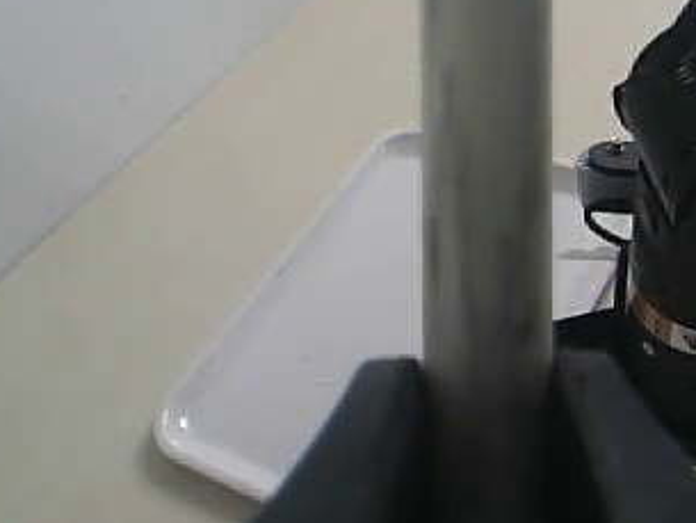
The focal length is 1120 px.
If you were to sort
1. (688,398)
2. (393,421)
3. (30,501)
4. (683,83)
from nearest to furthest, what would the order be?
(393,421) → (683,83) → (688,398) → (30,501)

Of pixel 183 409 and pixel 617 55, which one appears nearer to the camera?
pixel 183 409

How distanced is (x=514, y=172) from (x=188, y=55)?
0.74 meters

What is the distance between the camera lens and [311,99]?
80.4 cm

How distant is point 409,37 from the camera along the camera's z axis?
2.686ft

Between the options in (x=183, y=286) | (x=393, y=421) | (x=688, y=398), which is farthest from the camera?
(x=183, y=286)

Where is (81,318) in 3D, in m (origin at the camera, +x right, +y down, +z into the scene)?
(-0.161, 0.033, 0.719)

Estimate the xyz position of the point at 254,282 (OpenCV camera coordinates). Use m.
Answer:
(-0.056, 0.012, 0.696)

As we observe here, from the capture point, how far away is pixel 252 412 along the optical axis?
0.63 meters

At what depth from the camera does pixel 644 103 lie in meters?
0.34

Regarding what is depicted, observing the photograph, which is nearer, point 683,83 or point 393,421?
point 393,421

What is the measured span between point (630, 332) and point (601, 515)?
323 mm

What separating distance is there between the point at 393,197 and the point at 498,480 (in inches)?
23.72

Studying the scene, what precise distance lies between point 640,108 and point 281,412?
0.33 metres

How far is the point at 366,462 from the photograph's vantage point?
95 mm

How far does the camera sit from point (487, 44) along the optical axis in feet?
0.33

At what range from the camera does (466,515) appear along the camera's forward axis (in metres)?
0.11

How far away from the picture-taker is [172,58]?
31.79 inches

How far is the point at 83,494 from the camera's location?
62.8 cm

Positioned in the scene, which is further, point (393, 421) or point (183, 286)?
point (183, 286)

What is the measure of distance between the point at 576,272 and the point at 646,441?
53.2cm

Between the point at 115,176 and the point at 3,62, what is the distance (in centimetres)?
12.4

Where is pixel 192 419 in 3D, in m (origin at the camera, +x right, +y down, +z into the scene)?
(-0.082, 0.084, 0.636)
